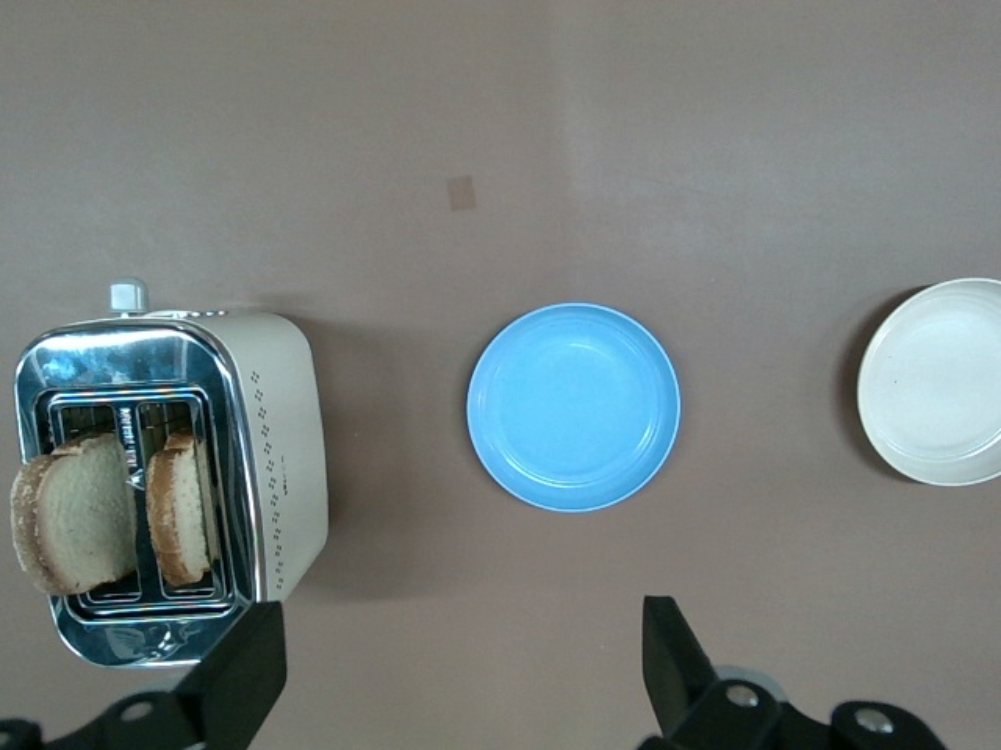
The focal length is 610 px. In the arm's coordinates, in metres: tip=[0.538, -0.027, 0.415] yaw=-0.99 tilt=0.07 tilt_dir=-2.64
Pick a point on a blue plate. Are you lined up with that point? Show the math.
Blue plate: at (574, 397)
Where the gripper would land: (497, 379)
Error right in the image ≈ 0.073 m
Error up in the image ≈ -0.019 m
Image right, in the arm's axes = (cos(yaw), sin(yaw)) = (cos(-0.99), sin(-0.99)) = (0.549, -0.836)
Image up, in the arm's axes = (-sin(yaw), cos(yaw)) = (0.836, 0.549)
Move = error right × image right + error up × image up = 0.073 × (0.549, -0.836) + (-0.019) × (0.836, 0.549) = (0.024, -0.071) m
Goal = tip + move = (0.538, -0.027) + (0.024, -0.071) = (0.562, -0.098) m
Length of the move = √(0.024² + (-0.071)²) = 0.075 m
Lined up (within 0.02 m)? 0.075 ≥ 0.02, so no
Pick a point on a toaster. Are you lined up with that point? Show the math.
Toaster: at (141, 375)
Where the gripper would land: (497, 379)
Error right in the image ≈ -0.230 m
Error up in the image ≈ 0.035 m
Image right, in the arm's axes = (cos(yaw), sin(yaw)) = (cos(-0.99), sin(-0.99)) = (0.549, -0.836)
Image up, in the arm's axes = (-sin(yaw), cos(yaw)) = (0.836, 0.549)
Move = error right × image right + error up × image up = -0.230 × (0.549, -0.836) + 0.035 × (0.836, 0.549) = (-0.097, 0.211) m
Goal = tip + move = (0.538, -0.027) + (-0.097, 0.211) = (0.441, 0.184) m
Length of the move = √((-0.097)² + 0.211²) = 0.232 m
Lined up (within 0.02 m)? 0.232 ≥ 0.02, so no
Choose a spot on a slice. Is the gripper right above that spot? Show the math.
Slice: at (71, 496)
Where the gripper would land: (497, 379)
Error right in the image ≈ -0.271 m
Error up in the image ≈ -0.040 m
Image right, in the arm's axes = (cos(yaw), sin(yaw)) = (cos(-0.99), sin(-0.99)) = (0.549, -0.836)
Image up, in the arm's axes = (-sin(yaw), cos(yaw)) = (0.836, 0.549)
Move = error right × image right + error up × image up = -0.271 × (0.549, -0.836) + (-0.040) × (0.836, 0.549) = (-0.182, 0.205) m
Goal = tip + move = (0.538, -0.027) + (-0.182, 0.205) = (0.356, 0.178) m
Length of the move = √((-0.182)² + 0.205²) = 0.274 m
Lined up (within 0.02 m)? 0.274 ≥ 0.02, so no
